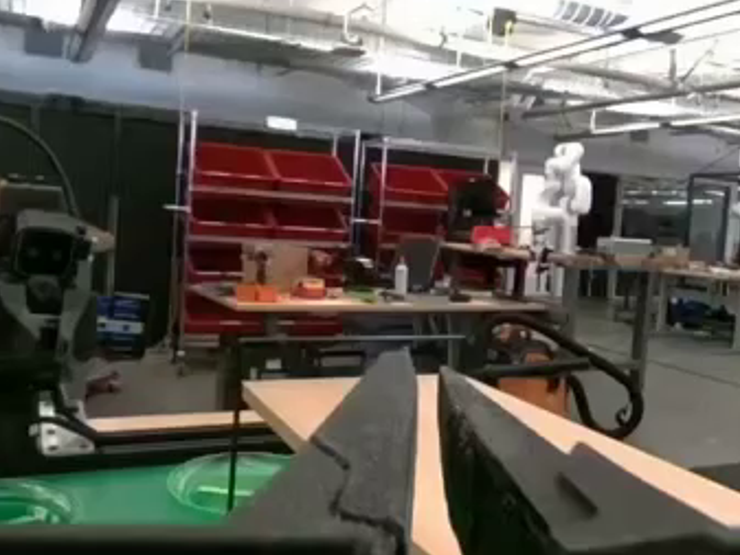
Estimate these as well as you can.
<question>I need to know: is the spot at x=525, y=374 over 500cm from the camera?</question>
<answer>No</answer>
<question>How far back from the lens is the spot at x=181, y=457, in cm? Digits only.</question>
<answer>73.3</answer>
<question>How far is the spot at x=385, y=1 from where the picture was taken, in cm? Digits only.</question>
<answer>450.8</answer>
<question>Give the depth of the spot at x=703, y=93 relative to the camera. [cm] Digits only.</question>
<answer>503.4</answer>
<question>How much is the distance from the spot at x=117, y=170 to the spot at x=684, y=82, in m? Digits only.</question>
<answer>3.910</answer>
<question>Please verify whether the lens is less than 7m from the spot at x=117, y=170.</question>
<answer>Yes</answer>
